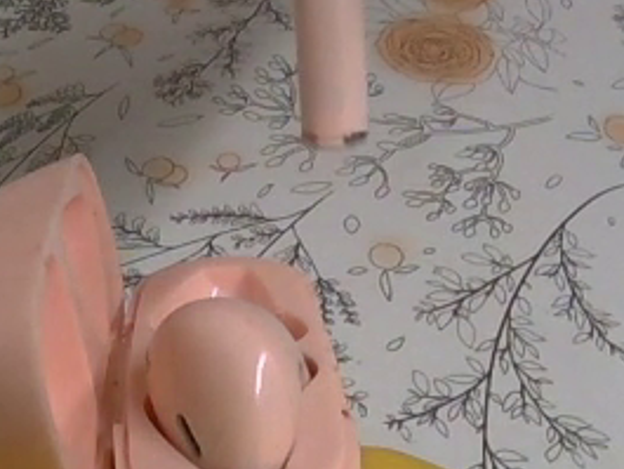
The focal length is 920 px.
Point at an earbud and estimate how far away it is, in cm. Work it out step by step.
Pixel: (227, 373)
Edges: (149, 388), (302, 388)
Size in the image = 302 - 149 = 153 px
True size: about 1.2 cm
Distance = focal length * true size / size in the image = 920 * 1.2 / 153 = 7.2 cm
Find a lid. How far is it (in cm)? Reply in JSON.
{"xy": [8, 309], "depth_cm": 6.8}
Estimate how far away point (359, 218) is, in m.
0.251
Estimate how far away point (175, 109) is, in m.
0.284
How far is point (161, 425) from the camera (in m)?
0.075
